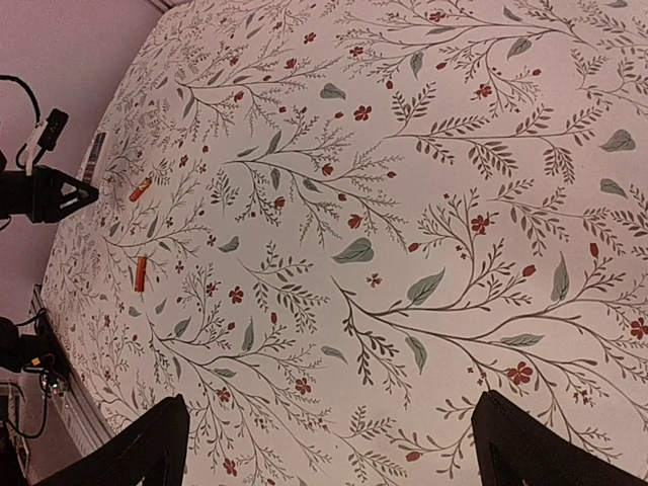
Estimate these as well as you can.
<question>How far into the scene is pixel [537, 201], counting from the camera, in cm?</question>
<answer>20.9</answer>
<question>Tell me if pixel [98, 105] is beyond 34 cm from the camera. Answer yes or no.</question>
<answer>Yes</answer>
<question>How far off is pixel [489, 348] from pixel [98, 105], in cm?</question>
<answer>81.9</answer>
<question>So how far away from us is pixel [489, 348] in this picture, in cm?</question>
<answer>20.4</answer>
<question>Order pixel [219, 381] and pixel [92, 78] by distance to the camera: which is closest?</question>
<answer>pixel [219, 381]</answer>
